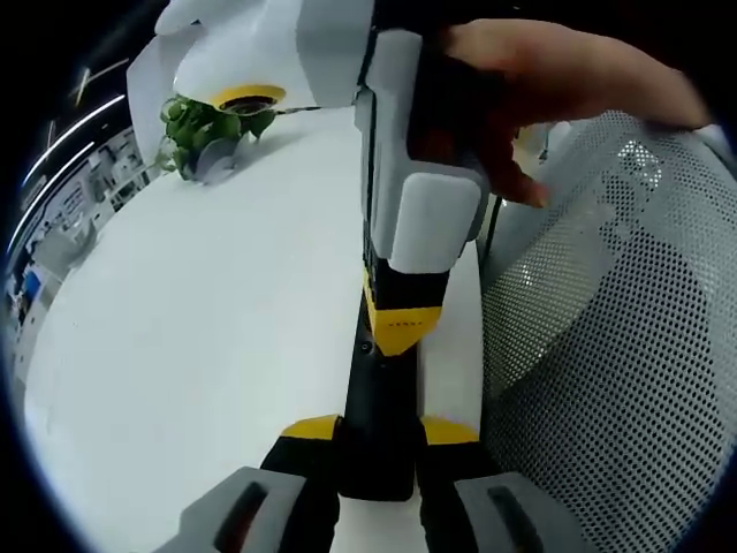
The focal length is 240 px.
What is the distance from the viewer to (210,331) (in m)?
0.161

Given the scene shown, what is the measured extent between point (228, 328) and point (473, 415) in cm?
18.4

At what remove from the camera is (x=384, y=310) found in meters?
0.089

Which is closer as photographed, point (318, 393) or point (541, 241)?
point (318, 393)

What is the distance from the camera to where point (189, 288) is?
0.191m

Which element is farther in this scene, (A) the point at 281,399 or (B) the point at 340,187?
(B) the point at 340,187

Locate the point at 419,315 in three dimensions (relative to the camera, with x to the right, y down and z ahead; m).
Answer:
(0.015, 0.007, 0.092)

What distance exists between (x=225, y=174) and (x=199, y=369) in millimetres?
457

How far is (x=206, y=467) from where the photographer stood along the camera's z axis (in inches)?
3.71

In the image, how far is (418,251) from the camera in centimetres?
6.5

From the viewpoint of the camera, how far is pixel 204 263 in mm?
214

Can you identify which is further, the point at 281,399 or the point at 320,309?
the point at 320,309

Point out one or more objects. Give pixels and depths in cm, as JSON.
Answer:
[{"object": "table", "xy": [207, 346], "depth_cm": 15.2}, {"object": "remote", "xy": [371, 398], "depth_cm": 11.8}]

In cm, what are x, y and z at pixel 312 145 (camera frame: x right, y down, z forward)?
(-16.0, -34.9, 47.1)

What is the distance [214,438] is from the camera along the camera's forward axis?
109 millimetres

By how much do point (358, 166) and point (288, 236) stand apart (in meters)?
0.205

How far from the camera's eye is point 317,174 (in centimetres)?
34.3

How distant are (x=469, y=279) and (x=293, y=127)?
0.880 meters
